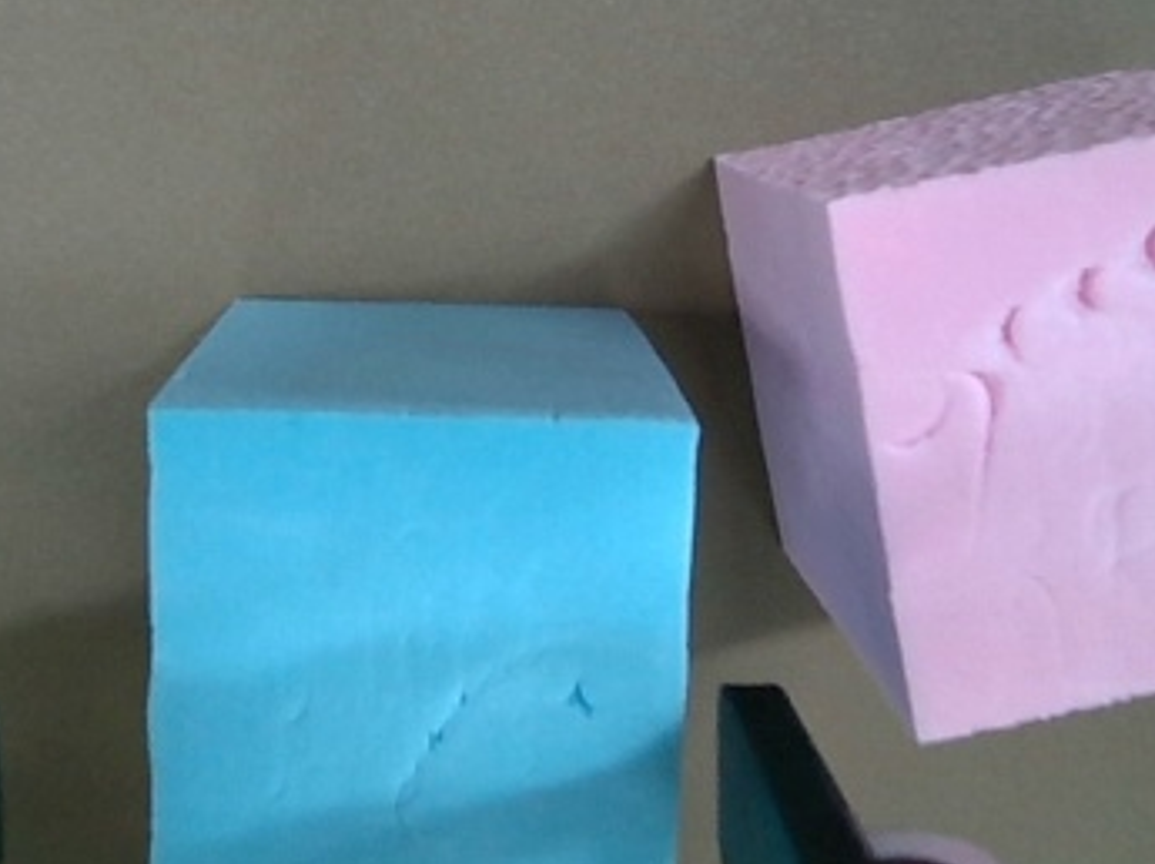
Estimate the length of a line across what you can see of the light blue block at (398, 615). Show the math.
Physical size ≈ 5.9 cm
Endpoints: (150, 609), (689, 624)
Size in the image = √((689 - 150)² + (624 - 609)²) = 539 px
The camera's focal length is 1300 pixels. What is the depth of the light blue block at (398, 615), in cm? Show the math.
Distance from the camera = focal length × physical size / size in the image = 1300 × 5.9 / 539 = 14.2 cm
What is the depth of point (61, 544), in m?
0.20
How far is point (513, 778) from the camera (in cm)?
14.3
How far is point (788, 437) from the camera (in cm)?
17.9
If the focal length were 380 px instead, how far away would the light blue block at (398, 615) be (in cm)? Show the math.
Distance from the camera = focal length × physical size / size in the image = 380 × 5.9 / 539 = 4.2 cm
